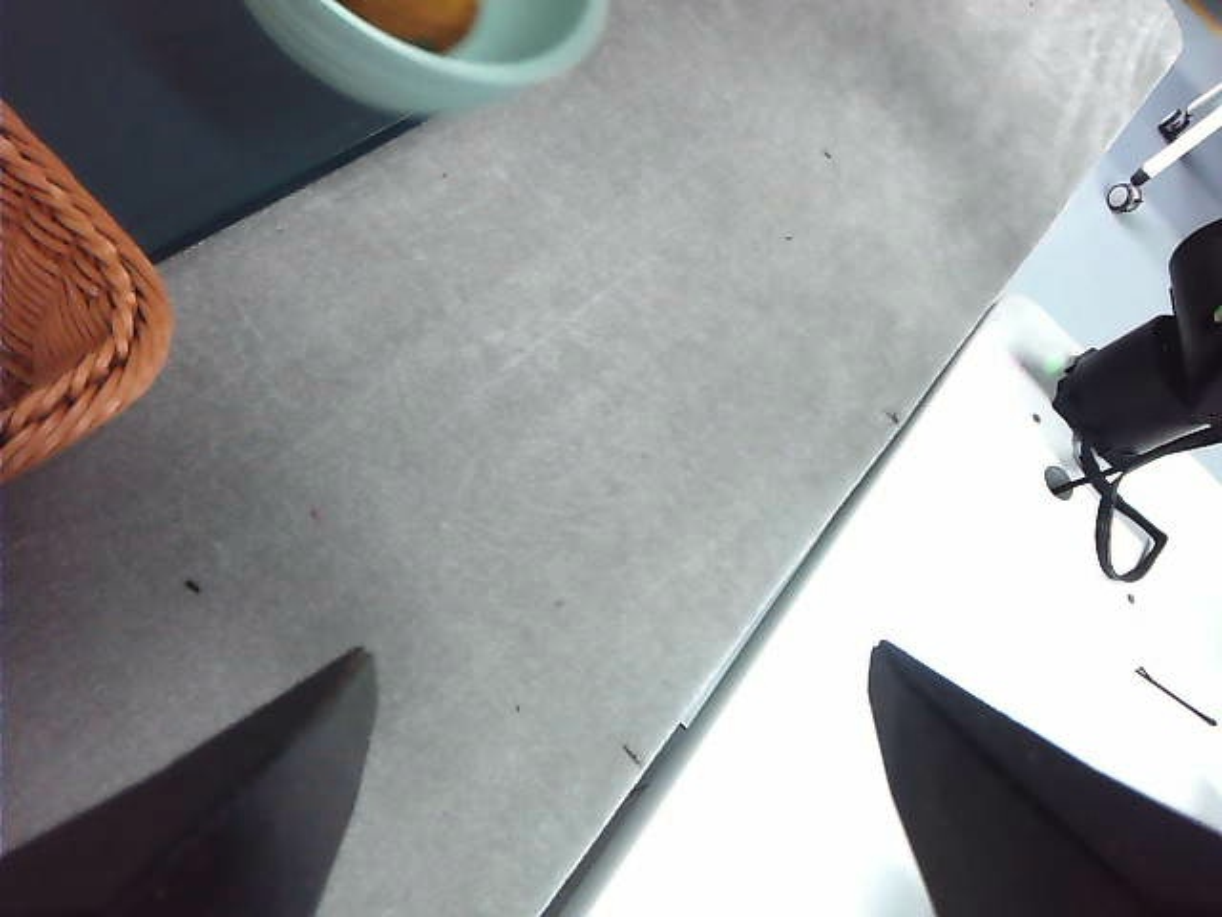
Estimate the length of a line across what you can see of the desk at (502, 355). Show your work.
Physical span ~ 25.2 cm
Endpoints: (289, 199), (792, 567)
Span in pixels = sqrt((792 - 289)**2 + (567 - 199)**2) = 623 px
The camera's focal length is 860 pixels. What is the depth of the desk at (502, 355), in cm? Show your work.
Depth = focal length * physical span / span in pixels = 860 * 25.2 / 623 = 34.8 cm
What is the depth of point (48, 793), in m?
0.24
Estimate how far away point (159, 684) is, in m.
0.26
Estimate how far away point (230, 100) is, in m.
0.34
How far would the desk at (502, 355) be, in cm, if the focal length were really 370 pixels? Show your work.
Depth = focal length * physical span / span in pixels = 370 * 25.2 / 623 = 15.0 cm
